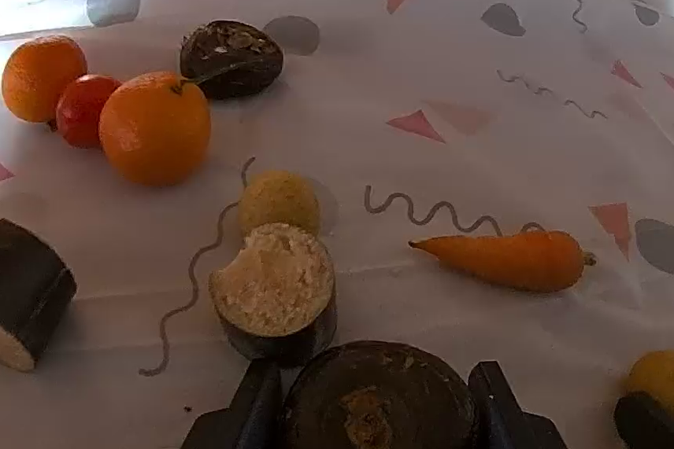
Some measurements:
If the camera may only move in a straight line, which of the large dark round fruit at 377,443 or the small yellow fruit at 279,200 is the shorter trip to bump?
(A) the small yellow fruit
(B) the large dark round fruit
(B)
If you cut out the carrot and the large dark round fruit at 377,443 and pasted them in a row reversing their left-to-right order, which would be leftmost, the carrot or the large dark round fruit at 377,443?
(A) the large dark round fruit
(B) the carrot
(B)
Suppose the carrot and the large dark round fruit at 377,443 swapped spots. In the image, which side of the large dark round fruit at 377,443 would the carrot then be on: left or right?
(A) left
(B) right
(A)
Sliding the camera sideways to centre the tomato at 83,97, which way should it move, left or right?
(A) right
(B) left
(B)
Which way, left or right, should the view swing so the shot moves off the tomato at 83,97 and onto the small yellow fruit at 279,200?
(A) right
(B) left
(A)
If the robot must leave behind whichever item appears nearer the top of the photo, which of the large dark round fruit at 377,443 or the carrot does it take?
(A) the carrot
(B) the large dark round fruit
(B)
